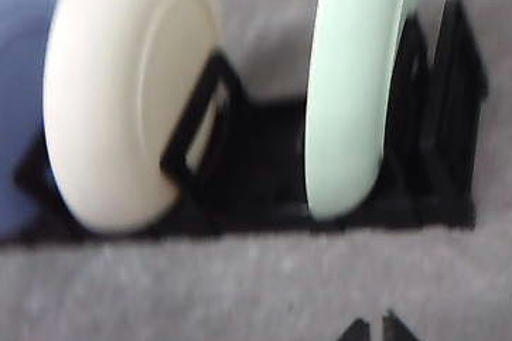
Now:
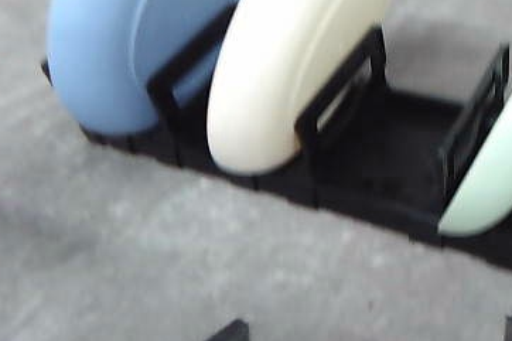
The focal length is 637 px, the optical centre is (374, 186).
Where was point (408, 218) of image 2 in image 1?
[300, 216]
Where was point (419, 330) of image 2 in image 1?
[340, 313]
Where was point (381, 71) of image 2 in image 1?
[238, 90]
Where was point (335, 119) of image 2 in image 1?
[211, 148]
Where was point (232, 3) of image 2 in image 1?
hidden
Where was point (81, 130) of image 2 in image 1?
out of view
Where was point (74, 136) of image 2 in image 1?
out of view
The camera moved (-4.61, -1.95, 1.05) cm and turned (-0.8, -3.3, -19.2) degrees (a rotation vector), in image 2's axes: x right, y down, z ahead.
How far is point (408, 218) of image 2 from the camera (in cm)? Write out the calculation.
Same point in image 1: (300, 216)
Lens distortion: small
With the camera's turn undone = (300, 216) rotated by (0.8, 3.3, 19.2) degrees = (332, 187)
Shift in x = 332 - 408 = -76 px
Pixels from centre = 332 - 374 = -42 px
Depth = (focal length * move right - pixels from centre * move ahead) / shift = (637 * (-4.61) - (-42) * 1.05) / (-76) = (-2936.57 - (-44.1)) / (-76) = -2892.47 / (-76) = 38.1 cm
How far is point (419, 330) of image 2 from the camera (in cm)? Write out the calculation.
Same point in image 1: (340, 313)
Lens distortion: small
With the camera's turn undone = (340, 313) rotated by (0.8, 3.3, 19.2) degrees = (338, 291)
Shift in x = 338 - 419 = -81 px
Pixels from centre = 338 - 374 = -36 px
Depth = (focal length * move right - pixels from centre * move ahead) / shift = (637 * (-4.61) - (-36) * 1.05) / (-81) = (-2936.57 - (-37.8)) / (-81) = -2898.77 / (-81) = 35.8 cm
